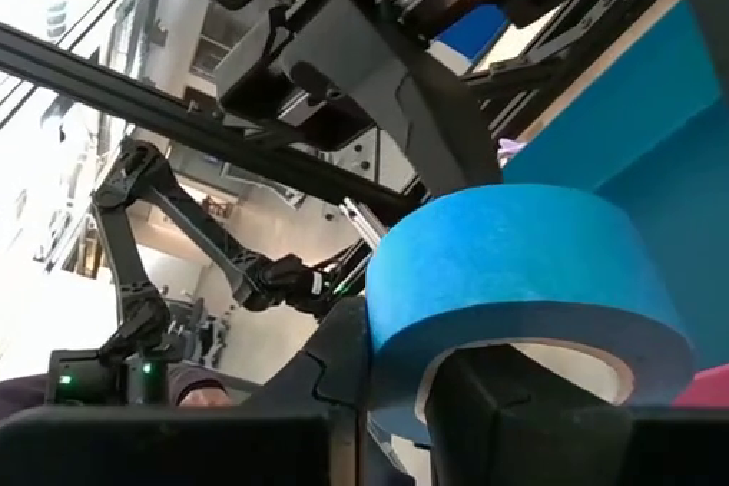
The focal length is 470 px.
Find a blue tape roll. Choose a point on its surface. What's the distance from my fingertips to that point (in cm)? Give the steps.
Where the fingertips would meet: pixel (390, 311), depth: about 10.9 cm
Blue tape roll: pixel (512, 263), depth: about 7.1 cm
Forward = object depth - fingertip depth = 7.1 - 10.9 = -3.8 cm
Right of the fingertips: about 1.5 cm
Down from the fingertips: about -1.4 cm
Distance = sqrt(forward^2 + right^2 + down^2) = sqrt((-3.8)^2 + 1.5^2 + (-1.4)^2) = 4.3 cm
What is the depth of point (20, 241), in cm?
369.2
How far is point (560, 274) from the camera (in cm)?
6.9
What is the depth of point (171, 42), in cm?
446.4
